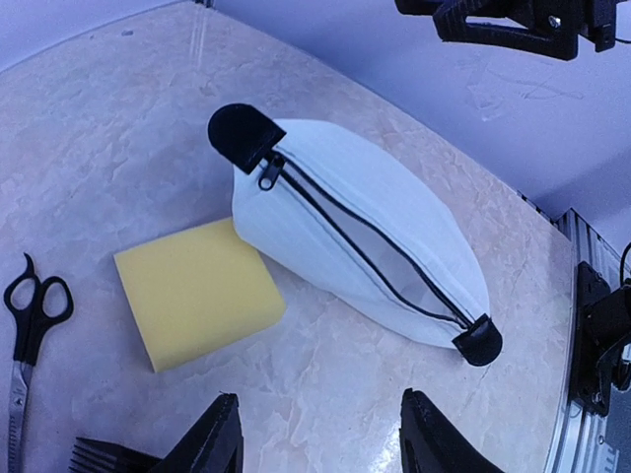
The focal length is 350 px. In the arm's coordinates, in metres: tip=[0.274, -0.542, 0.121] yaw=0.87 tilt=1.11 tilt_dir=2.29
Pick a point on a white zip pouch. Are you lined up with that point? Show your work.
White zip pouch: at (325, 202)
Going straight down, the gripper lands at: (265, 433)
Gap right in the picture: about 0.014 m
Gap up in the picture: about 0.110 m
Picture right, in the arm's axes = (cos(yaw), sin(yaw)) = (cos(0.87), sin(0.87)) = (0.645, 0.764)
Picture up, in the arm's axes = (-sin(yaw), cos(yaw)) = (-0.764, 0.645)
Move = gap right * picture right + gap up * picture up = 0.014 * (0.645, 0.764) + 0.110 * (-0.764, 0.645) = (-0.075, 0.082) m
Goal = tip + move = (0.274, -0.542) + (-0.075, 0.082) = (0.199, -0.460) m
Distance to move = sqrt((-0.075)^2 + 0.082^2) = 0.111 m
Lined up (within 0.02 m)? 0.111 >= 0.02, so no
